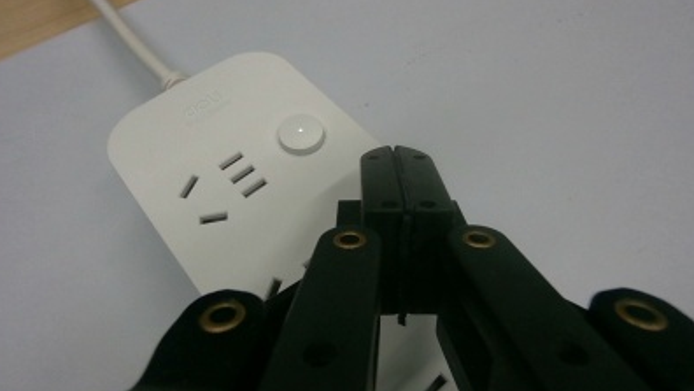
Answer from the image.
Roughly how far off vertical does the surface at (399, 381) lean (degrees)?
Roughly 80 degrees
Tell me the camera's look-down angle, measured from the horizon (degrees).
Roughly 61 degrees
